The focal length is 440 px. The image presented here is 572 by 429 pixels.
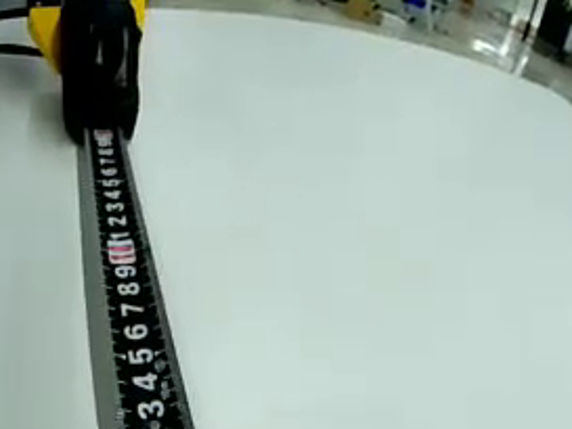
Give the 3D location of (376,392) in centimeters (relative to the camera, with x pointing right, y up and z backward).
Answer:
(3.8, -6.7, -16.1)

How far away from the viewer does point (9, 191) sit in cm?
20.7

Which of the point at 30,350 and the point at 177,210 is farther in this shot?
the point at 177,210

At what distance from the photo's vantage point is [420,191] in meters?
0.30

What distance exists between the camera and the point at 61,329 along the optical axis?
0.15m

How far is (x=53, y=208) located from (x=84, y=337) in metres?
0.09

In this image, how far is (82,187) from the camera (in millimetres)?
218

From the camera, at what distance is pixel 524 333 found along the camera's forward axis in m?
0.21

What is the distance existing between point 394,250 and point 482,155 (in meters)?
0.21

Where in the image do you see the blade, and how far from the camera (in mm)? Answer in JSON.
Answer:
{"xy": [126, 321], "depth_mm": 151}

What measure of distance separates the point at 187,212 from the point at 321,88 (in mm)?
249

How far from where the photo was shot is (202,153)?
0.28 meters

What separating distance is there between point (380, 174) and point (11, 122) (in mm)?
262

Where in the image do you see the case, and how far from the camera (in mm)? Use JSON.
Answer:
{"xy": [99, 65], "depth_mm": 239}

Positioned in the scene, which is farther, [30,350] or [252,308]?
[252,308]

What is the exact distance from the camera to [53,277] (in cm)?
16.8

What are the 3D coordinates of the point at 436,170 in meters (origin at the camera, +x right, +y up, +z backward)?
(0.121, 0.036, -0.338)

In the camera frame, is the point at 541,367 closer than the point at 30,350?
No

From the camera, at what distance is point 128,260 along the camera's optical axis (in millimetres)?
176
